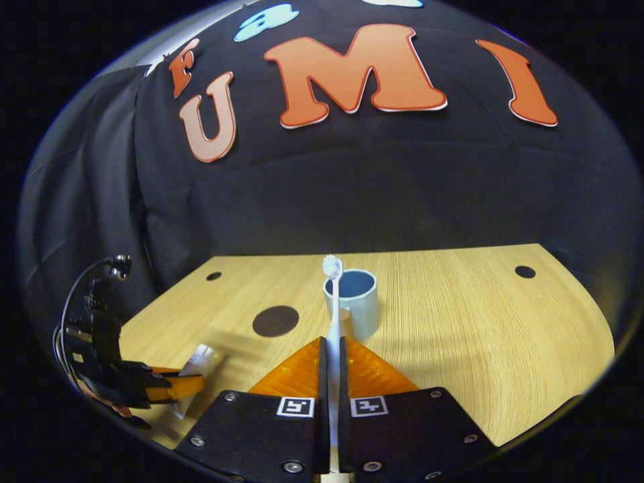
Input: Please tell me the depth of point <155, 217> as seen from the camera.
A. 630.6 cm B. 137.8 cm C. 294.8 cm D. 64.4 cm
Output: D.
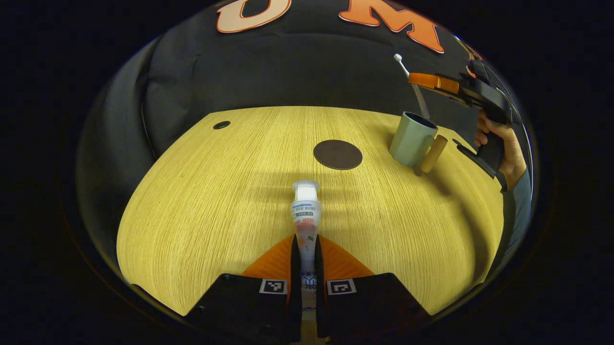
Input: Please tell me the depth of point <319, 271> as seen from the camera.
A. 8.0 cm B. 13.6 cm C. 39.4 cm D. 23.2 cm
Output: A.
